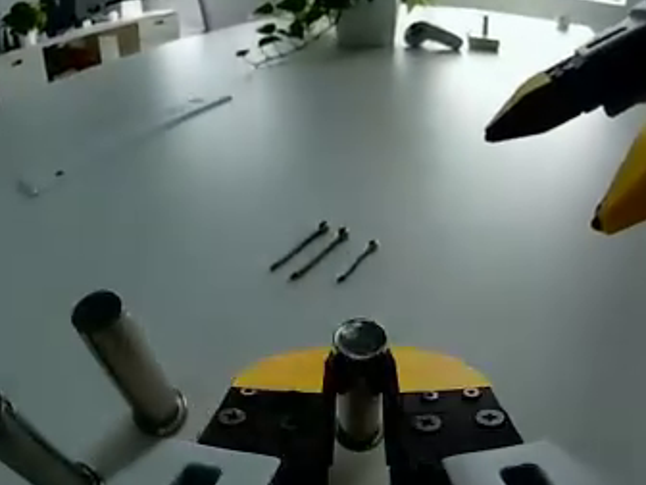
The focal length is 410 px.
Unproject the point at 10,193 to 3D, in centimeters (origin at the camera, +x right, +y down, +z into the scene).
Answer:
(-31.7, -3.2, 32.1)

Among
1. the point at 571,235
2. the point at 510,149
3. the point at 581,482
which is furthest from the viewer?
the point at 510,149

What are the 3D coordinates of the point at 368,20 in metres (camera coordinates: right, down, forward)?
(0.087, -0.438, 0.718)

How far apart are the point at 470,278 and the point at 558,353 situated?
67mm

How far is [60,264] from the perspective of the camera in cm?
23.7

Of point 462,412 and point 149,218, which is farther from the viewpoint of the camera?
point 149,218

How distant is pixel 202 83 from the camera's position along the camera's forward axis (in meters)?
0.59

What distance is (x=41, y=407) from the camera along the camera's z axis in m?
0.15

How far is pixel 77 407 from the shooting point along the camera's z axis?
0.15m

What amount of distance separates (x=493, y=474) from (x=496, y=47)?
2.970ft

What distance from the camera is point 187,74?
2.155ft

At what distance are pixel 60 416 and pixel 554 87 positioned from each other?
0.894 feet

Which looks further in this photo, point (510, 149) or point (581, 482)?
point (510, 149)

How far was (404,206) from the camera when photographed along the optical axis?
279mm

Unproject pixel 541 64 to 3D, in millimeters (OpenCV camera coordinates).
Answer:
(425, -332, 652)

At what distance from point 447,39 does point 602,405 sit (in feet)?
2.60

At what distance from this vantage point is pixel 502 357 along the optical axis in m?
0.17

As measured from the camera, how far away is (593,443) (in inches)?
4.96

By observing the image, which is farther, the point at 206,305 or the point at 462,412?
the point at 206,305

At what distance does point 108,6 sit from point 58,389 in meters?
3.98

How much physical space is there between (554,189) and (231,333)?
0.26 m

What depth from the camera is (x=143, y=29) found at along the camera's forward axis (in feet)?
8.73

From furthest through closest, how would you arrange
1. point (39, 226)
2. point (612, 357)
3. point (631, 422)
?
1. point (39, 226)
2. point (612, 357)
3. point (631, 422)
